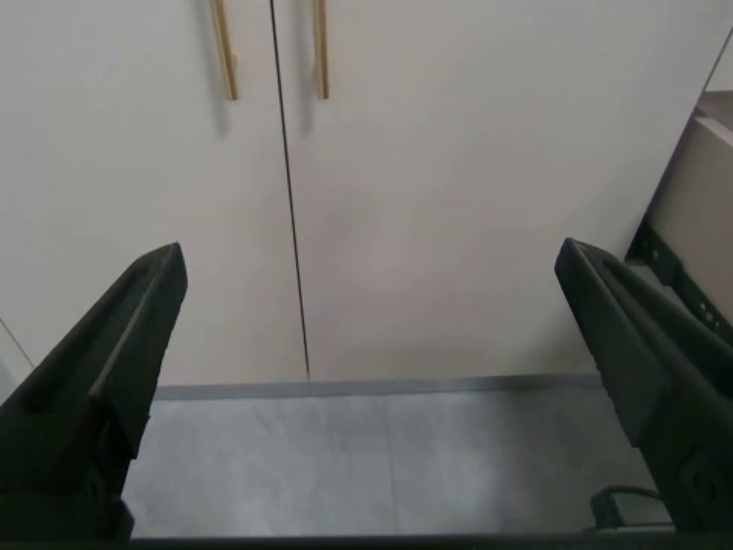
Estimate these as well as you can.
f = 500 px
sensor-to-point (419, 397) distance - 89.9 centimetres.
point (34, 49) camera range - 42.4 centimetres.
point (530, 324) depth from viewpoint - 73.2 centimetres.
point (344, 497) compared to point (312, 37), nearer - Point (312, 37).
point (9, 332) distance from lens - 64.6 centimetres.
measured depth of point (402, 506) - 74.6 centimetres.
